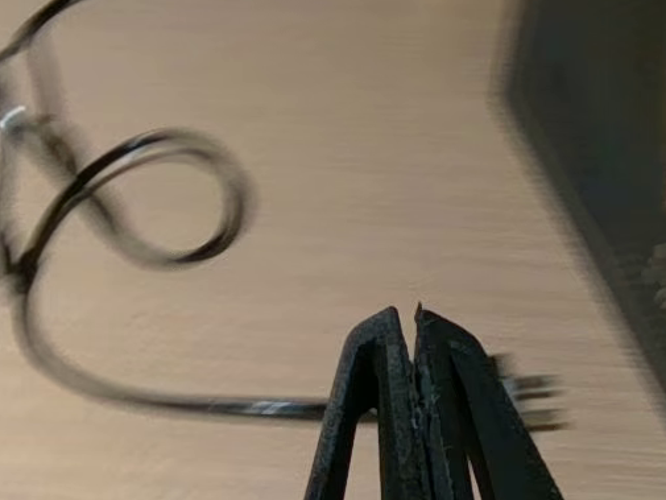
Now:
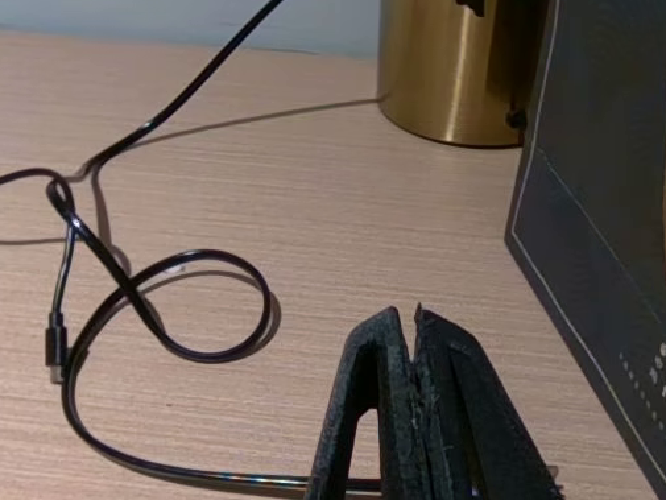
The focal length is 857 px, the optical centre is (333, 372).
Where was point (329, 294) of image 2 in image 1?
[301, 173]
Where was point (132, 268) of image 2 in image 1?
[83, 158]
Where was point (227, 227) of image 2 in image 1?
[185, 93]
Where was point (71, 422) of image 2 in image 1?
[31, 345]
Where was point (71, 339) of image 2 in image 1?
[22, 248]
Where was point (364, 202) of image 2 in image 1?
[339, 57]
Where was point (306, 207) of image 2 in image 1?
[275, 67]
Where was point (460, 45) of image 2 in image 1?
out of view
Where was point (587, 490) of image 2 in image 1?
[584, 393]
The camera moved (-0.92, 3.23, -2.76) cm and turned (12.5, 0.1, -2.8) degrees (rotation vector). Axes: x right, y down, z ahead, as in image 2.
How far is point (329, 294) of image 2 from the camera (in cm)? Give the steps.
In image 1: (301, 173)
Lens distortion: small
With the camera's turn undone = (301, 173) rotated by (-12.5, -0.1, 2.8) degrees = (305, 362)
Parallax in y = 362 − 294 = 68 px
Pixels from centre = 362 − 372 = -10 px
Depth = (focal length × move down − pixels from centre × move ahead) ÷ parallax = (857 × 3.23 − (-10) × (-2.76)) ÷ 68 = (2768.11 − 27.6) ÷ 68 = 2740.51 ÷ 68 = 40.3 cm
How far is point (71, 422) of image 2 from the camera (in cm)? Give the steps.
In image 1: (31, 345)
Lens distortion: small
With the camera's turn undone = (31, 345) rotated by (-12.5, -0.1, 2.8) degrees = (22, 519)
Parallax in y = 519 − 422 = 97 px
Pixels from centre = 519 − 372 = 147 px
Depth = (focal length × move down − pixels from centre × move ahead) ÷ parallax = (857 × 3.23 − 147 × (-2.76)) ÷ 97 = (2768.11 − (-405.72)) ÷ 97 = 3173.83 ÷ 97 = 32.7 cm
